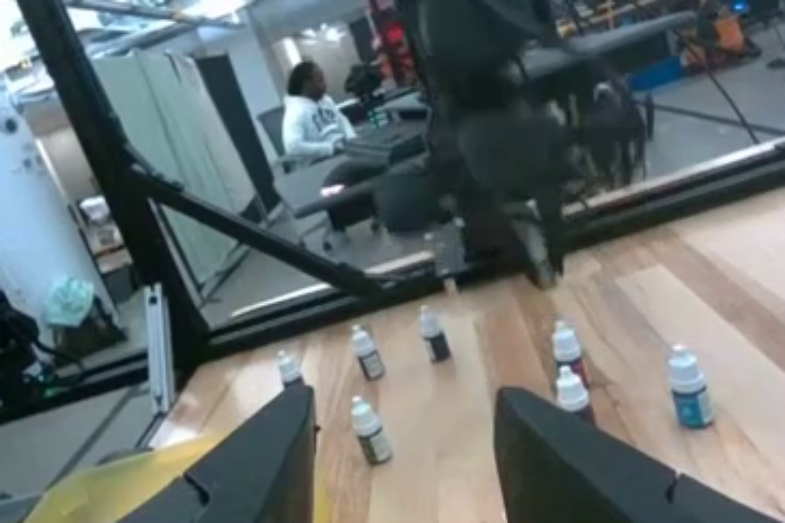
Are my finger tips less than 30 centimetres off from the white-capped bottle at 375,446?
no

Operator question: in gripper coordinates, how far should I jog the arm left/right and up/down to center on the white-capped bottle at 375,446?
1.6 centimetres to the right, 21.3 centimetres down

